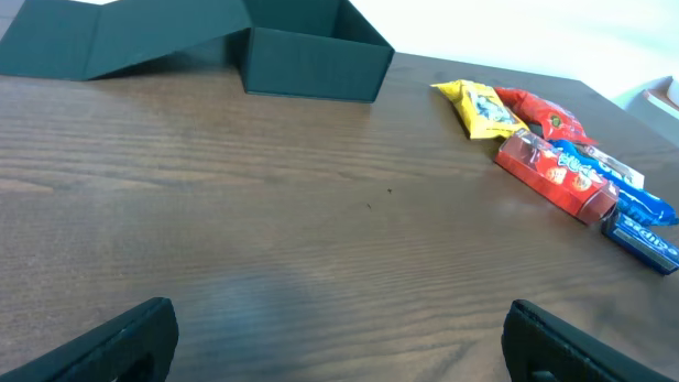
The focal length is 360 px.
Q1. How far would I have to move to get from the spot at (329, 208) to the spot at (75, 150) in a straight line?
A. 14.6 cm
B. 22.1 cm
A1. B

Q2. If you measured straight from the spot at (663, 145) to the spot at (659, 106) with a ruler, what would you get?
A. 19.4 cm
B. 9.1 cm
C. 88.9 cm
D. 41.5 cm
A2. D

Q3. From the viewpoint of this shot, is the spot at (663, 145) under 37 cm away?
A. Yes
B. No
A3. B

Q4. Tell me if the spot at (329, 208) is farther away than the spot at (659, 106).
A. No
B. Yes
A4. A

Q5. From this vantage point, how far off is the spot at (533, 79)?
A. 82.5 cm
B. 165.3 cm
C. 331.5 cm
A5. A

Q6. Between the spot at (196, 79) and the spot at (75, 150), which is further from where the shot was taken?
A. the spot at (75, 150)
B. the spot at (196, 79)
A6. B

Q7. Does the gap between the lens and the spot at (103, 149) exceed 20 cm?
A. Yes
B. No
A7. A

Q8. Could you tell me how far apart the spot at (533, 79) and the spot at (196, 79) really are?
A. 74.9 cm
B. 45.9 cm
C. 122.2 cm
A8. A

